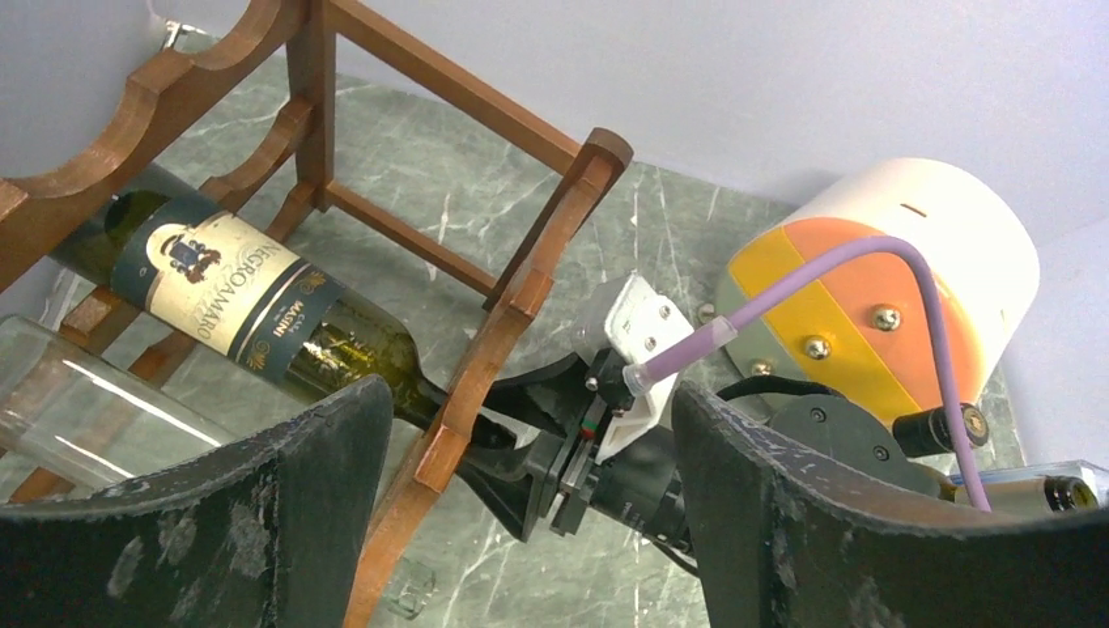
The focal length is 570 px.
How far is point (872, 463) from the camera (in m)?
0.22
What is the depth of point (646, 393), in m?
0.23
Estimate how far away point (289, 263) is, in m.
0.32
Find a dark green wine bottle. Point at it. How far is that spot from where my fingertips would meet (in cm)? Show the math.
Where the fingertips would meet: at (529, 384), depth ≈ 14.9 cm
Dark green wine bottle: at (221, 295), depth ≈ 29.9 cm
Forward = object depth - fingertip depth = 29.9 - 14.9 = 15.0 cm
Right of the fingertips ≈ -17.1 cm
Down from the fingertips ≈ -3.0 cm
Distance = sqrt(forward^2 + right^2 + down^2) = sqrt(15.0^2 + (-17.1)^2 + (-3.0)^2) = 22.9 cm
